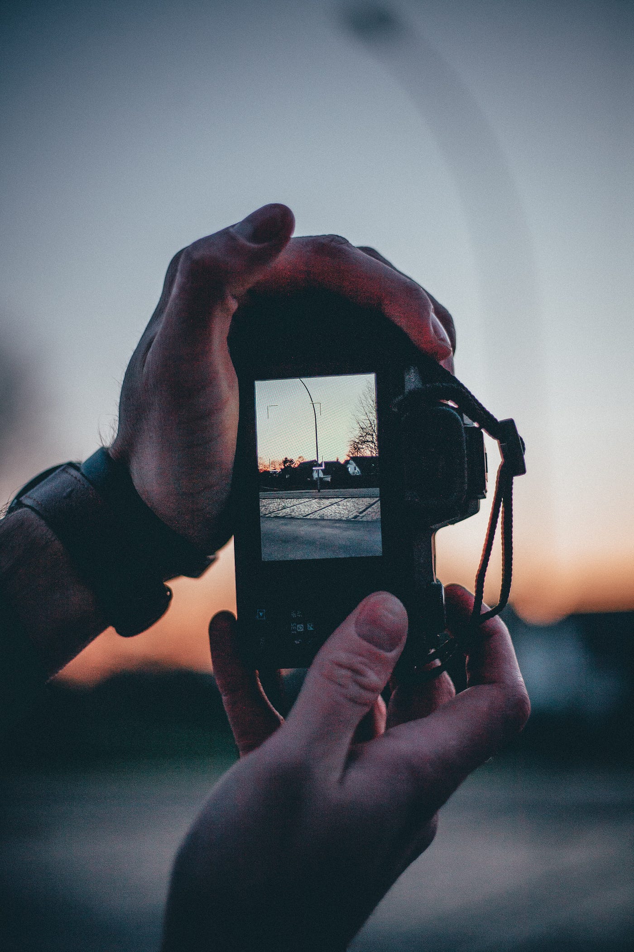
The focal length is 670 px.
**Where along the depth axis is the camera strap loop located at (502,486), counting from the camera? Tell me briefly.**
Roughly 220 millimeters from the viewpoint.

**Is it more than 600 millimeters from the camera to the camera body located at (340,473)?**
no

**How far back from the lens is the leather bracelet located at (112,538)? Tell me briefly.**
The depth is 252 millimeters.

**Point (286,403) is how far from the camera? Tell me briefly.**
Roughly 236 millimeters.

